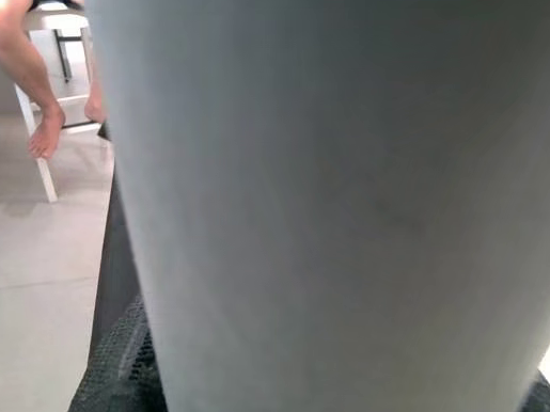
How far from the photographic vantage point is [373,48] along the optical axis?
40 mm

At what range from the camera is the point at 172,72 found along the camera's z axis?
0.212 ft

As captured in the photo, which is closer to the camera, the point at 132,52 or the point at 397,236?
the point at 397,236

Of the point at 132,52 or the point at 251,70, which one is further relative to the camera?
the point at 132,52

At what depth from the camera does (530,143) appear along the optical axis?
4.3cm

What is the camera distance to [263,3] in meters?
0.039

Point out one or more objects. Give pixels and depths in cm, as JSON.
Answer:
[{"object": "leg", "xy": [341, 199], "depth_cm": 4.4}]

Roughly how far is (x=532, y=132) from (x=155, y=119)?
4.8 centimetres

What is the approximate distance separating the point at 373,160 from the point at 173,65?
37 millimetres

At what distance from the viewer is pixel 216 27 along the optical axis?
4.1 centimetres

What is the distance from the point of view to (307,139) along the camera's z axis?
0.043 metres

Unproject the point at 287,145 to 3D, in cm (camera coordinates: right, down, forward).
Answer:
(0.1, -0.6, 4.3)

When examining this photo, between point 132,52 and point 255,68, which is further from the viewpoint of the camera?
point 132,52

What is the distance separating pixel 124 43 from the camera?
0.213 feet

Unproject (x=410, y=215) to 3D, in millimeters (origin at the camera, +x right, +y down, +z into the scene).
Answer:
(14, 1, 44)

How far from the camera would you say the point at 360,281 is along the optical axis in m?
0.047
